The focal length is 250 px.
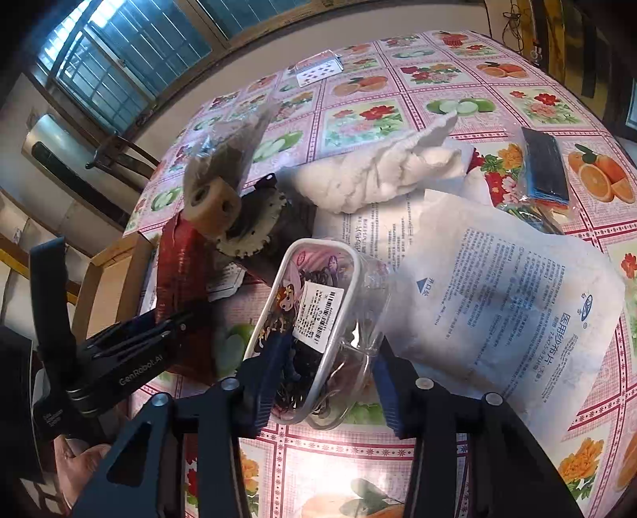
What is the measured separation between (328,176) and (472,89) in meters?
0.270

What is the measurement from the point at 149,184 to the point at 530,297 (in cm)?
65.1

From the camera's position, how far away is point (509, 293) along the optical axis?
9.6cm

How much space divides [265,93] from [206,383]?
56.7 centimetres

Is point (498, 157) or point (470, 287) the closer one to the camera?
point (470, 287)

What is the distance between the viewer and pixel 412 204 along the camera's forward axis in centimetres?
16.3

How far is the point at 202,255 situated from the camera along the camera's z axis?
0.176m

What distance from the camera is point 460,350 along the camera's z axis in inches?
4.32

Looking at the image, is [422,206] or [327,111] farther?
[327,111]

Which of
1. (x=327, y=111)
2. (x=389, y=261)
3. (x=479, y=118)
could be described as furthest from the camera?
(x=327, y=111)

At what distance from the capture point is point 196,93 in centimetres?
104.1

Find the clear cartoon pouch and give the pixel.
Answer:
(314, 318)

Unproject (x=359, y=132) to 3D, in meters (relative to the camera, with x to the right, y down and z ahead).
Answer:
(0.039, -0.157, 0.240)

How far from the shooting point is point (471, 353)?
10.5 centimetres

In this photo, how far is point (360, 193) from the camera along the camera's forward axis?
0.148 metres

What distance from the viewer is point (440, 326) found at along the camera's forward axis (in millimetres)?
120

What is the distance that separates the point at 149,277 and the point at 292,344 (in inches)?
12.10

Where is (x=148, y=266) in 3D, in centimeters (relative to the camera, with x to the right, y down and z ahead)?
(-27.2, -1.1, 30.8)
